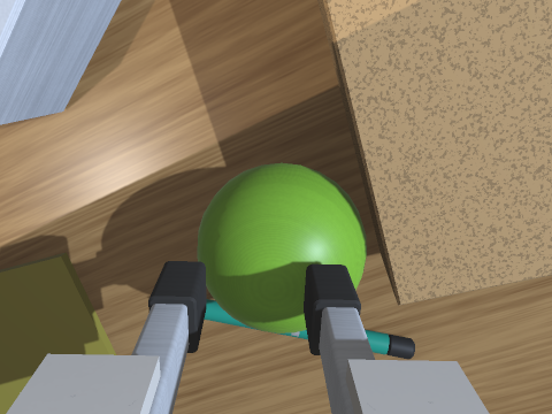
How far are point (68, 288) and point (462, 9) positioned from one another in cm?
16.4

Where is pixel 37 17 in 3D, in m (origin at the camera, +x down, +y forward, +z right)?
(-0.046, 0.103, -0.059)

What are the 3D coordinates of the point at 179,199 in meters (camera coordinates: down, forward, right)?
(-0.003, 0.157, -0.036)

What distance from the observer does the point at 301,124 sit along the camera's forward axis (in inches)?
5.67

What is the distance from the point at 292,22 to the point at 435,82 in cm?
5.4

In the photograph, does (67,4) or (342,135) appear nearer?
(67,4)

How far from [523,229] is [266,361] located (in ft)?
0.365

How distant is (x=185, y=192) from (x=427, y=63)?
3.64 inches

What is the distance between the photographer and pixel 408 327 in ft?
0.545

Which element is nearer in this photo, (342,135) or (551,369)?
(342,135)

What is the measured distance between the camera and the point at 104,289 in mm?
173

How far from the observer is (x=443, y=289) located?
0.392ft

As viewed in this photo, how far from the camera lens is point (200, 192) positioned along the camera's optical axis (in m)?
0.155

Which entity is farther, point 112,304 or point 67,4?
point 112,304

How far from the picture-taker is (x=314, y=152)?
0.147m

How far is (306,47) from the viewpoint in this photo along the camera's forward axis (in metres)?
0.136

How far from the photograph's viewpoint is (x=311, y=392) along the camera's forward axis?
0.181 m

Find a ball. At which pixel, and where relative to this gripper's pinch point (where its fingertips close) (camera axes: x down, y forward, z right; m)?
(276, 243), offset (-0.011, 0.002, 0.005)
